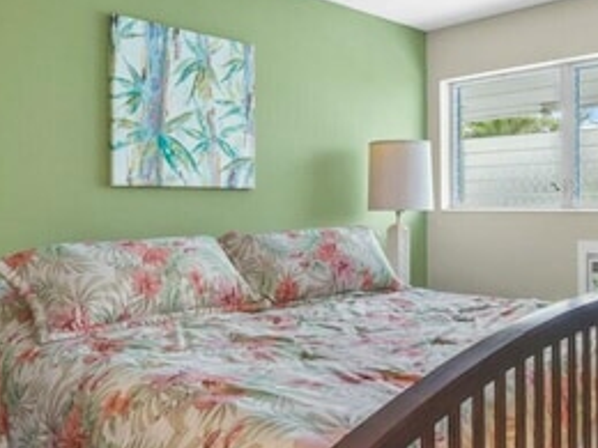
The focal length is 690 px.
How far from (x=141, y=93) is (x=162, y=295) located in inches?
39.9

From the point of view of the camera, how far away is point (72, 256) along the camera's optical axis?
2590mm

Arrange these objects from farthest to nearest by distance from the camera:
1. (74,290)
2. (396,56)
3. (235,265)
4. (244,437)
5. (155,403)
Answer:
(396,56) → (235,265) → (74,290) → (155,403) → (244,437)

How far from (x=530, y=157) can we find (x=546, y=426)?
8.73ft

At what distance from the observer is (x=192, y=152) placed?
3344 mm

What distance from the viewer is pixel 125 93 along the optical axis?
10.3 feet

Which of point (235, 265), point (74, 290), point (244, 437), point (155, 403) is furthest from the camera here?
point (235, 265)

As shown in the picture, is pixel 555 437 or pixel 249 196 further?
pixel 249 196

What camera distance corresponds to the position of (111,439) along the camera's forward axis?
1728 millimetres

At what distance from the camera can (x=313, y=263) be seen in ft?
10.3

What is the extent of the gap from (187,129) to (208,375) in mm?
1775

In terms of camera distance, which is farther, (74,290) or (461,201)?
(461,201)

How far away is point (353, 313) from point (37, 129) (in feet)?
4.83

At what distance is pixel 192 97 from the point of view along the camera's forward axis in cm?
333

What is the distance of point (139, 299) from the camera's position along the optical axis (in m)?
2.58

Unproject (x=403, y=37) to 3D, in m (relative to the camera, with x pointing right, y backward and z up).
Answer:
(0.69, -4.41, 1.21)

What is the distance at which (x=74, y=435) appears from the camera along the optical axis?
1859 millimetres

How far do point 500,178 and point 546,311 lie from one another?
2616 mm

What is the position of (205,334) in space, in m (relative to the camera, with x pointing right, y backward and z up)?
(-0.29, -2.34, -0.36)

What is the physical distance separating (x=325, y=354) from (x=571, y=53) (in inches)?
103

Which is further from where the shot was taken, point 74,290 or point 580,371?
point 74,290

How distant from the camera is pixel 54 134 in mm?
2995

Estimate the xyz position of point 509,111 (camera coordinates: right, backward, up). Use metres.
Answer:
(1.31, -4.15, 0.70)
